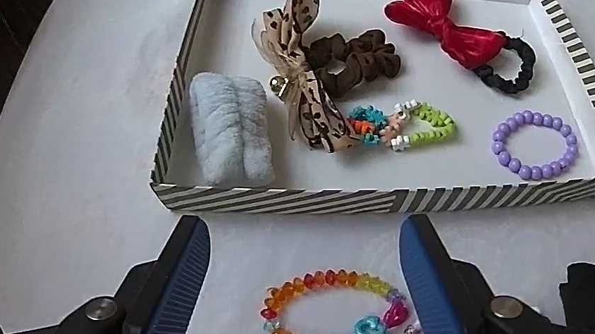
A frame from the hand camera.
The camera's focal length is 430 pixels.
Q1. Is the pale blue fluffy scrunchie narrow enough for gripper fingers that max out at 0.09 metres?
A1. Yes.

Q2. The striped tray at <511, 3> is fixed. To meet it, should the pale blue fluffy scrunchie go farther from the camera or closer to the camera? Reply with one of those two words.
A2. farther

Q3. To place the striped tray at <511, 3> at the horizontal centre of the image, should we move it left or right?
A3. left

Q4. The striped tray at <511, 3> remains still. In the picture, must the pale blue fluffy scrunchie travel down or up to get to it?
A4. up

